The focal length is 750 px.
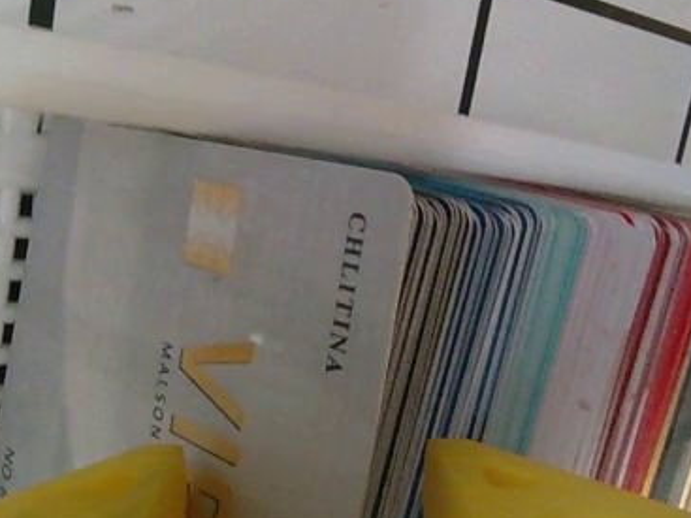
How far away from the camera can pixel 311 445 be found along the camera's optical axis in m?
0.089

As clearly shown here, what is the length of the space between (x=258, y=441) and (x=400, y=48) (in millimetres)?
98

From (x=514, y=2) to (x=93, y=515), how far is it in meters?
0.151

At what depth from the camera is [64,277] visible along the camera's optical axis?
0.374ft

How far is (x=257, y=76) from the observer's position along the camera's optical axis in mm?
140

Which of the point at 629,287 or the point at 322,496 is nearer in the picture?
the point at 322,496

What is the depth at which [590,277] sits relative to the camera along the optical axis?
121 millimetres

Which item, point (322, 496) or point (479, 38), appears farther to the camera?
point (479, 38)

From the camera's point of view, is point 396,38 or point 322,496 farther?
point 396,38

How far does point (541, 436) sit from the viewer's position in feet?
0.392

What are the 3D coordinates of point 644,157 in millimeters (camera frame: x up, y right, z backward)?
(31, 89, -226)

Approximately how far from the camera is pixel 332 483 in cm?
8.9

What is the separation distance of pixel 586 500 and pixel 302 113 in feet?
0.296

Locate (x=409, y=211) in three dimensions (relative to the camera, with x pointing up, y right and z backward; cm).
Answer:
(0.5, 0.7, -8.5)

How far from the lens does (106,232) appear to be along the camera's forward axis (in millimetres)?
108

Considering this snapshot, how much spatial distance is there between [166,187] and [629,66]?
15.9 cm

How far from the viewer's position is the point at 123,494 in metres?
0.077
